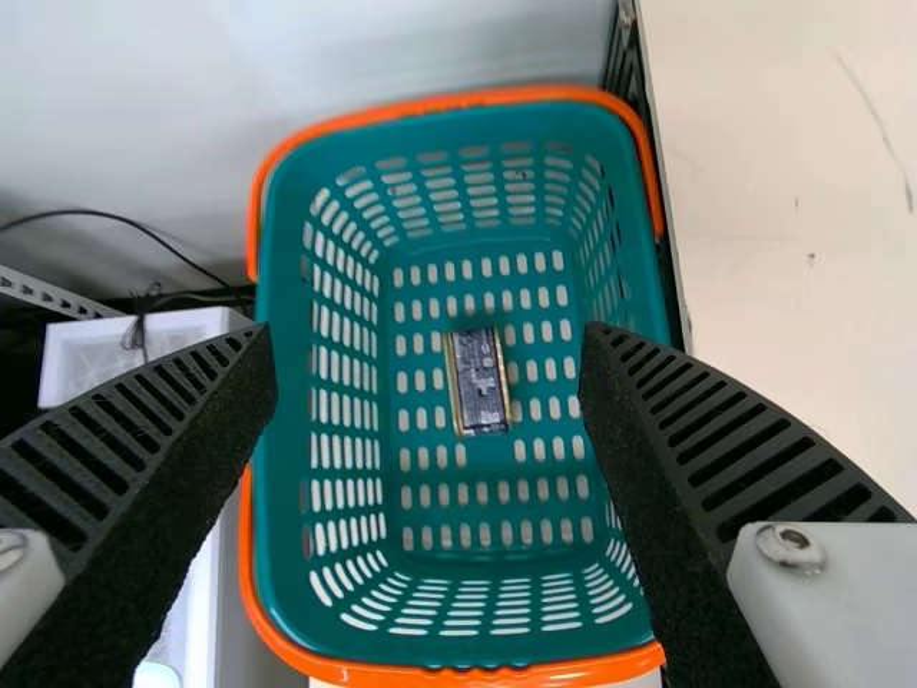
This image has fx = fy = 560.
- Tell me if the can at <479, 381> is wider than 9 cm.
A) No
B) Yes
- A
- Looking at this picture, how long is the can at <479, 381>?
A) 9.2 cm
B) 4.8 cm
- A
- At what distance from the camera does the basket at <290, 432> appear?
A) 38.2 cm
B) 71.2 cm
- A
